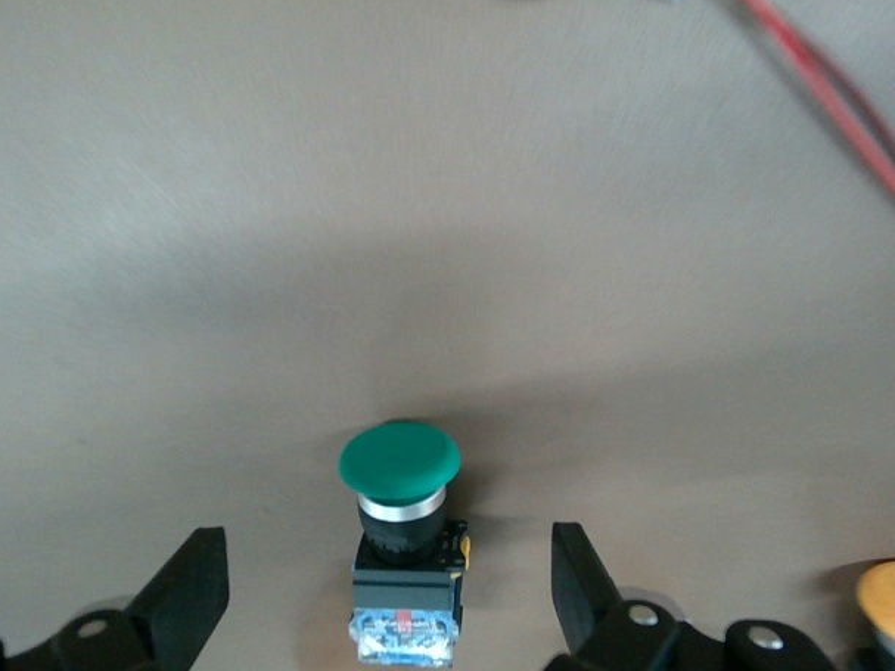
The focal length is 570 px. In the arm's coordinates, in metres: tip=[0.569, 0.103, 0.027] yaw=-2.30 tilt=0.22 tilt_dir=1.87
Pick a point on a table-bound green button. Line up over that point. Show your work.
Table-bound green button: at (400, 466)
Where the gripper would land: (397, 519)
Offset right in the image ≈ 0.000 m
Offset up in the image ≈ 0.015 m
Image right, in the arm's axes = (cos(yaw), sin(yaw)) = (cos(-2.30), sin(-2.30)) = (-0.666, -0.746)
Image up, in the arm's axes = (-sin(yaw), cos(yaw)) = (0.746, -0.666)
Move = offset right · image right + offset up · image up = 0.000 · (-0.666, -0.746) + 0.015 · (0.746, -0.666) = (0.011, -0.010) m
New position = tip + move = (0.569, 0.103) + (0.011, -0.010) = (0.580, 0.093) m
Distance to move = √(0.011² + (-0.010)²) = 0.015 m
Lined up to begin with (within 0.02 m)? 0.015 < 0.02, so yes
